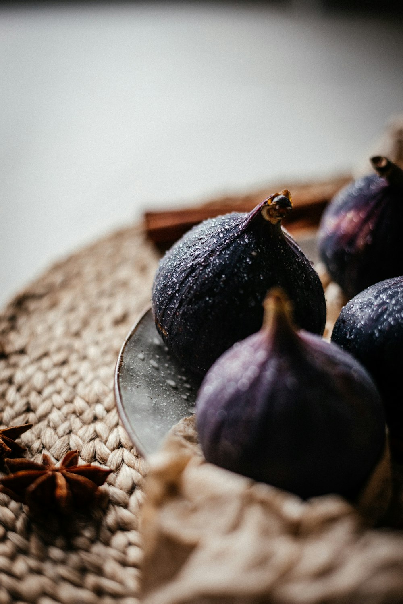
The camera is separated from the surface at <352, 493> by 0.212 metres.
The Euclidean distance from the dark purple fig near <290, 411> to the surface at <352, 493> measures 0.030 metres.
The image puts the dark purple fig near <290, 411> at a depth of 0.200 metres.
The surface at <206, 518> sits 0.201 metres from the camera.
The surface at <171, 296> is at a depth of 0.250 metres.
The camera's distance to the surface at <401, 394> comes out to 0.231 metres.
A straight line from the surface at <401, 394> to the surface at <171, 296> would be 0.069 metres long.
